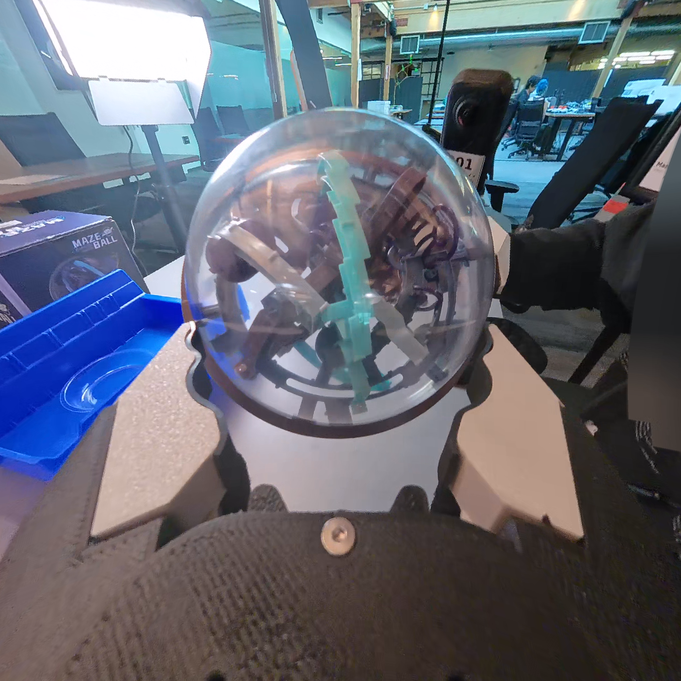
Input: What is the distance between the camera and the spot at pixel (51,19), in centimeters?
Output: Maybe 37.1 centimeters.
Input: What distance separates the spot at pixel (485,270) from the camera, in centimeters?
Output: Roughly 11.6 centimeters from the viewpoint.
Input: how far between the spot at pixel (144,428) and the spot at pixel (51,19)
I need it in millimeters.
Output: They're about 621 millimeters apart.
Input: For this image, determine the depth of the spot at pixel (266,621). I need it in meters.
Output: Close to 0.041 meters.
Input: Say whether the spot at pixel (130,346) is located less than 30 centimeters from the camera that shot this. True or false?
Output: false
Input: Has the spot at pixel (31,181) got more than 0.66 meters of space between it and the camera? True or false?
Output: true
